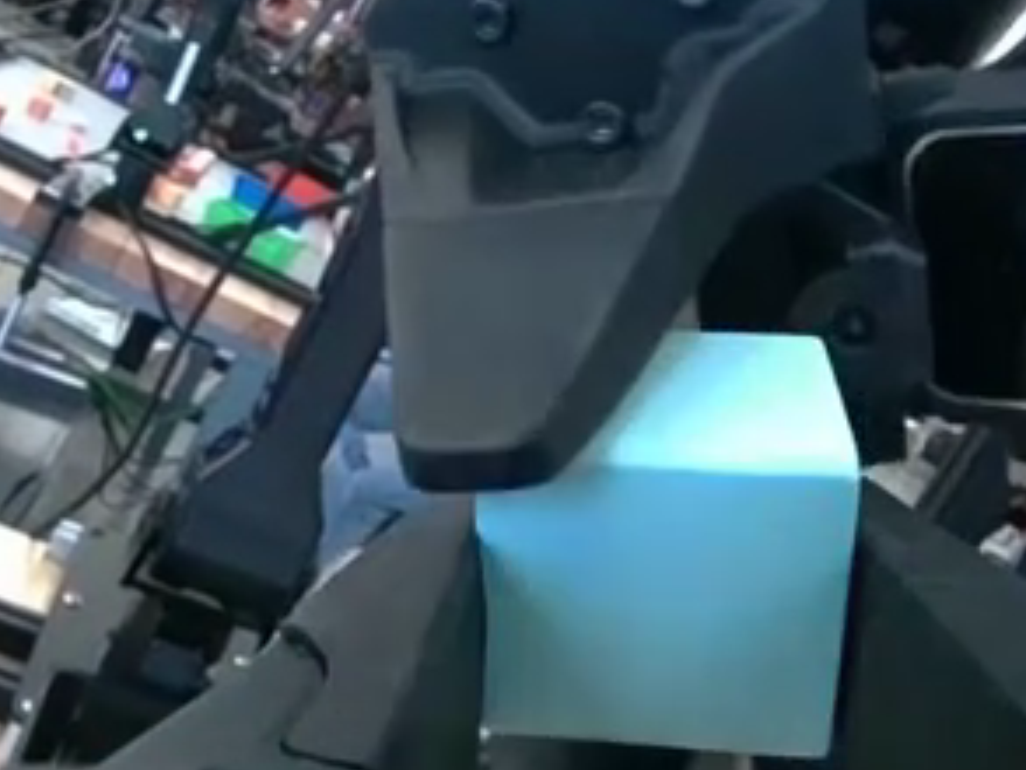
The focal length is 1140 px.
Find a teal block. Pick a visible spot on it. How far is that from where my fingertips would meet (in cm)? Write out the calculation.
Where the fingertips would meet: at (645, 545), depth ≈ 11.0 cm
Teal block: at (667, 561), depth ≈ 9.4 cm
Ahead = object depth - fingertip depth = 9.4 - 11.0 = -1.6 cm
Right of the fingertips ≈ 0.0 cm
Down from the fingertips ≈ -0.1 cm
Total distance = sqrt(ahead^2 + right^2 + down^2) = sqrt((-1.6)^2 + 0.0^2 + (-0.1)^2) = 1.6 cm
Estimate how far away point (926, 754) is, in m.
0.074
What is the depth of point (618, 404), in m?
0.102
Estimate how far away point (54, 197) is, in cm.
148.0
